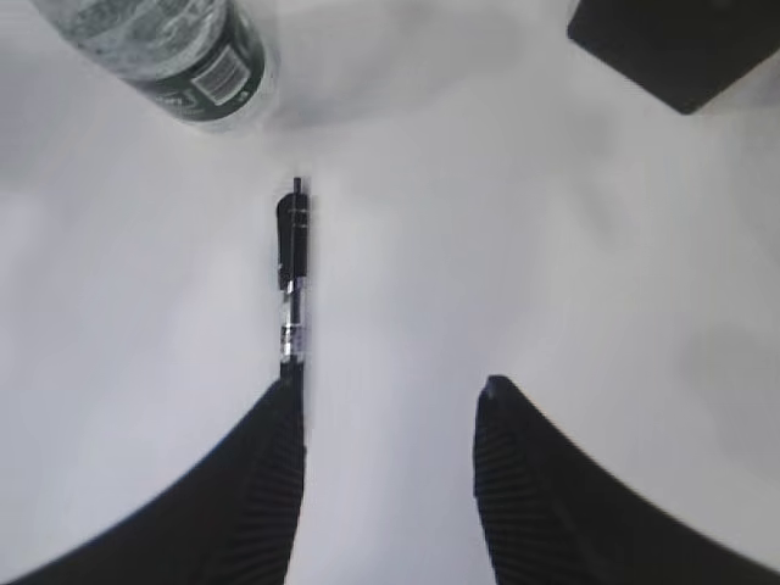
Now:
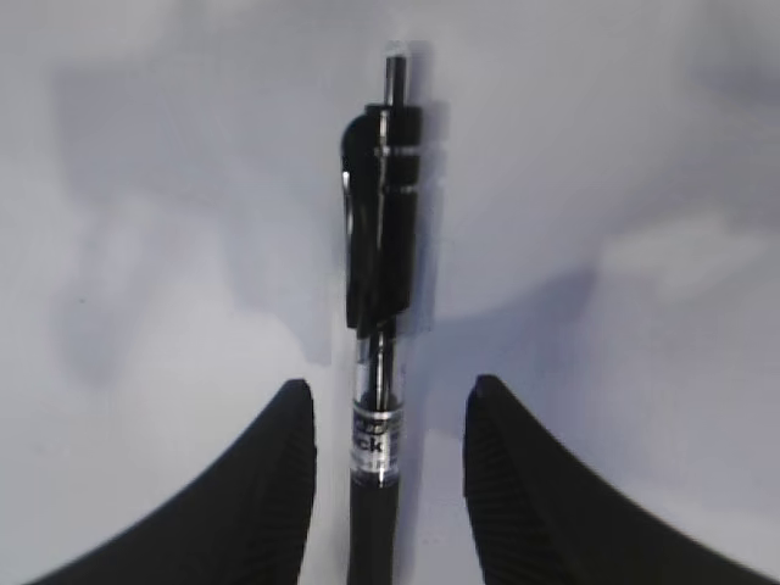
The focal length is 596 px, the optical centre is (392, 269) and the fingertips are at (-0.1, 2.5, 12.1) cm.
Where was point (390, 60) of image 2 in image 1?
[295, 178]
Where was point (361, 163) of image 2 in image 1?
[284, 215]
